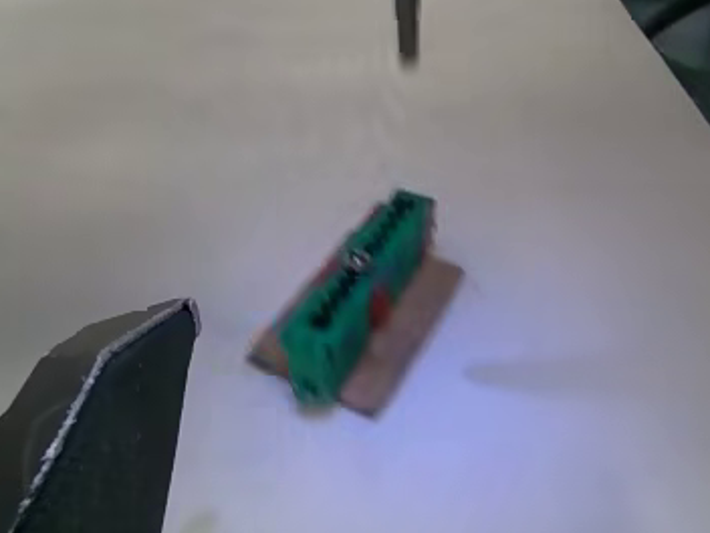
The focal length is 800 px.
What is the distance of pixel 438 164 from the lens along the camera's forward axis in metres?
0.194

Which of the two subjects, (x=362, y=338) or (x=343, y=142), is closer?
(x=362, y=338)

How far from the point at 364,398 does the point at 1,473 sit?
8.6 cm

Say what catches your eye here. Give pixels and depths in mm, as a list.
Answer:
- green block (353,301): 141 mm

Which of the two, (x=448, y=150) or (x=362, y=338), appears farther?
(x=448, y=150)

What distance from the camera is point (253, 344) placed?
0.508ft

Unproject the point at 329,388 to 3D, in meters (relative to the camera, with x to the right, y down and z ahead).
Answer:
(-0.004, 0.021, 0.140)

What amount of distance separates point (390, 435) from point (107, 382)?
0.074m

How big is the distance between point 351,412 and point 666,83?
139 millimetres

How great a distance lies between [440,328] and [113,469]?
3.56 inches

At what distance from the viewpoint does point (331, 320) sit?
0.455ft

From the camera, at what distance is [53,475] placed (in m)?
0.065

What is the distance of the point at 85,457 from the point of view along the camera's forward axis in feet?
0.232

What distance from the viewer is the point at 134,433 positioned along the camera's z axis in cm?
8.2

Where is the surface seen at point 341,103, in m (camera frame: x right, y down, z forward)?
(-0.003, -0.043, 0.212)

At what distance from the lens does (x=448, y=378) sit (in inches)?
5.87

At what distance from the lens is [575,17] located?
0.249 meters
